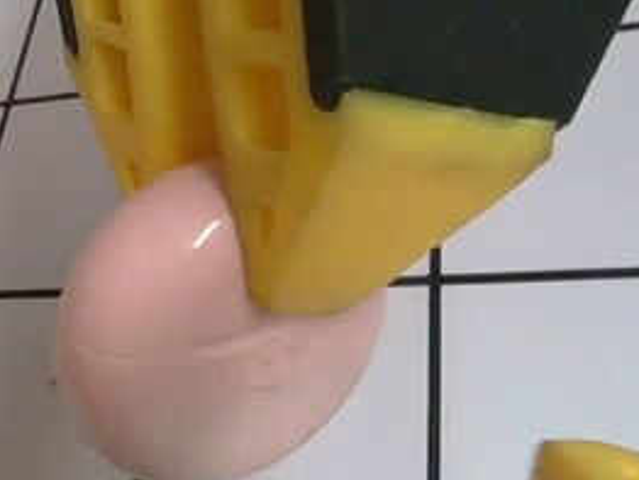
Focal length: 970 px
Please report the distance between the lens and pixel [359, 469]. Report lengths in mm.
~319 mm.
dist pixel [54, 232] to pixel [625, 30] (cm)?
~23.8 cm.
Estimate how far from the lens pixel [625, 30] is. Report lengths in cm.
~36.9 cm.
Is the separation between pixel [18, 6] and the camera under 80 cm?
Yes.
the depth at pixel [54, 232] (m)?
~0.397 m.
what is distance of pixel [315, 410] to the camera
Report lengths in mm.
~139 mm.
